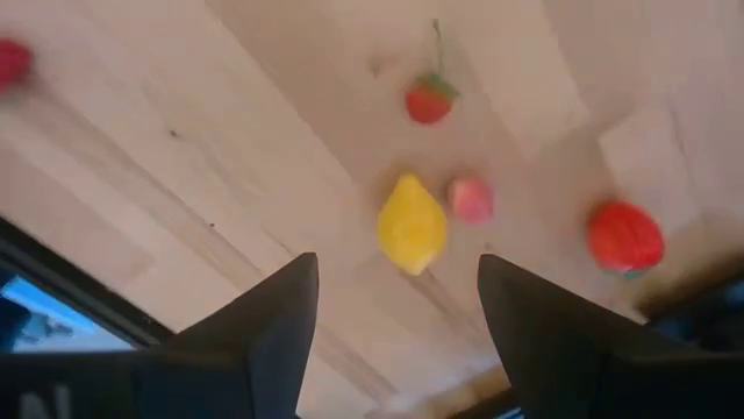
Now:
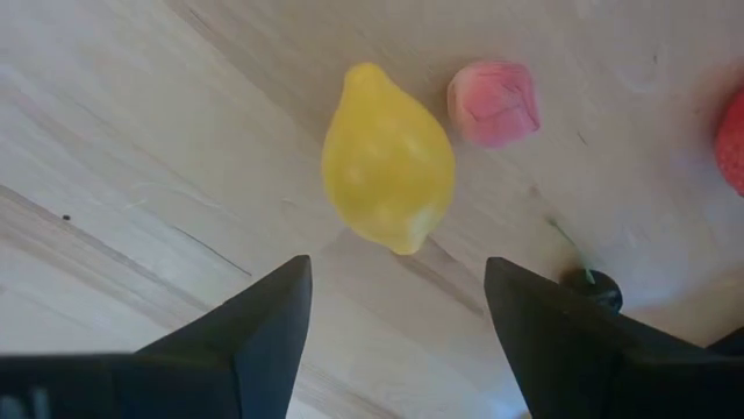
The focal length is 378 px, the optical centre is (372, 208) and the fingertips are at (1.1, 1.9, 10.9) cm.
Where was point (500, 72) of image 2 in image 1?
[477, 188]
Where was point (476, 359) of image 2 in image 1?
[441, 348]
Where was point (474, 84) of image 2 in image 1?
[464, 192]
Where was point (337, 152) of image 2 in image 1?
[389, 217]
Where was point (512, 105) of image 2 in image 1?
[481, 205]
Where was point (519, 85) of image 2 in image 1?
[485, 197]
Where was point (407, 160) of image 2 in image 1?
[427, 230]
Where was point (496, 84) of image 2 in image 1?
[475, 194]
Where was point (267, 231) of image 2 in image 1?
[327, 249]
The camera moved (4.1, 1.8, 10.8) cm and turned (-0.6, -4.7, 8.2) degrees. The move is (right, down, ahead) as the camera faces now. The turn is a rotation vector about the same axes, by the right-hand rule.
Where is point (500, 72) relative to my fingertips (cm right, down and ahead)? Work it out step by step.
Match in image 1: (477, 188)
Lens distortion: small
Corrected for the turn = (477, 188) rotated by (0.6, 4.7, -8.2) degrees = (507, 166)
Shift in y = 166 - 72 = 94 px
Pixels from centre = 166 - 208 = -42 px
Depth = (focal length * move down - pixels from centre * move ahead) / shift = (378 * 1.8 - (-42) * 10.8) / 94 = (680.4 - (-453.6)) / 94 = 1134 / 94 = 12.1 cm
Right of the camera = (x - centre x) * depth / focal length = (500 - 372) * 12.1 / 378 = 4.1 cm
Down from the camera = (y - centre y) * depth / focal length = (72 - 208) * 12.1 / 378 = -4.4 cm
Offset = (right, down, depth) - fingertips = (4.1, -4.4, 12.1) - (1.1, 1.9, 10.9) = (3.0, -6.3, 1.2) cm
Is that point where the fingertips would close? no
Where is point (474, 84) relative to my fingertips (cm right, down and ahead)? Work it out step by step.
Match in image 1: (464, 192)
Lens distortion: small
Corrected for the turn = (464, 192) rotated by (0.6, 4.7, -8.2) degrees = (494, 172)
Shift in y = 172 - 84 = 88 px
Pixels from centre = 172 - 208 = -36 px
Depth = (focal length * move down - pixels from centre * move ahead) / shift = (378 * 1.8 - (-36) * 10.8) / 88 = (680.4 - (-388.8)) / 88 = 1069.2 / 88 = 12.2 cm
Right of the camera = (x - centre x) * depth / focal length = (474 - 372) * 12.2 / 378 = 3.3 cm
Down from the camera = (y - centre y) * depth / focal length = (84 - 208) * 12.2 / 378 = -4.0 cm
Offset = (right, down, depth) - fingertips = (3.3, -4.0, 12.2) - (1.1, 1.9, 10.9) = (2.2, -5.9, 1.3) cm
Is that point where the fingertips would close? no
